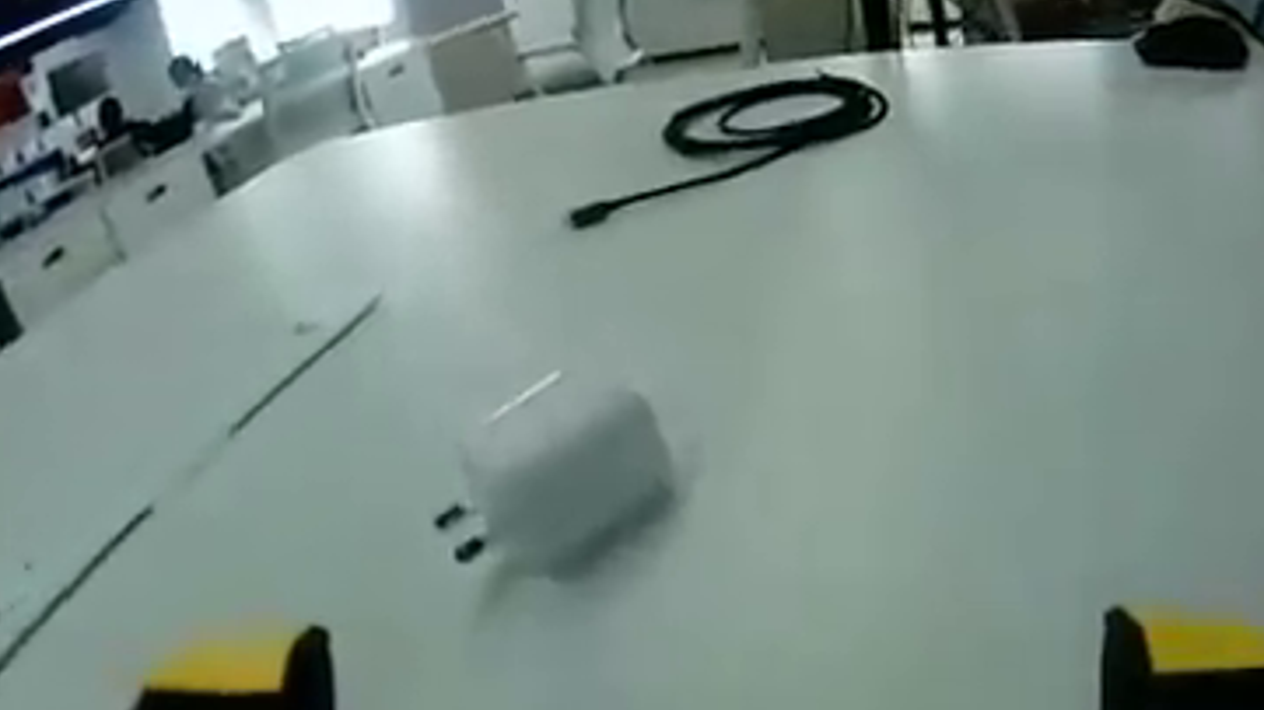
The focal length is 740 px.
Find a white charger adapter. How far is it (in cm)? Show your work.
Position in the image: (568, 466)
Opposite edges: (481, 526), (653, 412)
Apparent span = sqrt((653 - 481)^2 + (526 - 412)^2) = 206 px
True span: about 5.5 cm
Depth = focal length * true span / apparent span = 740 * 5.5 / 206 = 19.8 cm
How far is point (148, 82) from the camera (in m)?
5.171
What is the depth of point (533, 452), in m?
0.179
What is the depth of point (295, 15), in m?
4.903
